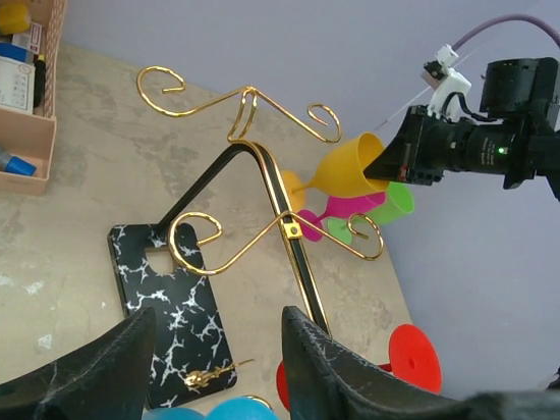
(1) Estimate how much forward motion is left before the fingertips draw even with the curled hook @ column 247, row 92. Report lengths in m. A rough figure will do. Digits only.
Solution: 0.32
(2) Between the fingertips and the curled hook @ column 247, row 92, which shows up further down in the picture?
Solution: the fingertips
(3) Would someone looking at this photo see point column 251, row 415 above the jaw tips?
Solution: no
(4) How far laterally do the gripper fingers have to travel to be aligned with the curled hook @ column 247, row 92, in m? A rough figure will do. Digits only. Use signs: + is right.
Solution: +0.02
